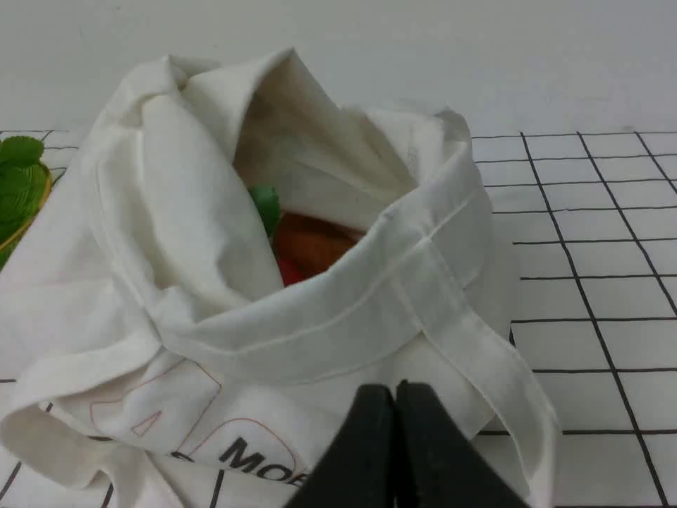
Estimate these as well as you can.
Prompt: I want the one farther from the camera, the point @ 310,246 or the bag handle @ 472,339.
Response: the point @ 310,246

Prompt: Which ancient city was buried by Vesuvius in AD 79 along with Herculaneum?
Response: Pompeii was buried by that eruption.

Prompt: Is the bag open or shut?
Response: The bag is open.

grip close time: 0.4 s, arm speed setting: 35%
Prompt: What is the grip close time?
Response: 0.4 s

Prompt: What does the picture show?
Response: A white cloth bag with red and green things inside lies on a white surface with a black grid, with a dark gripper in front and something green at the left edge.

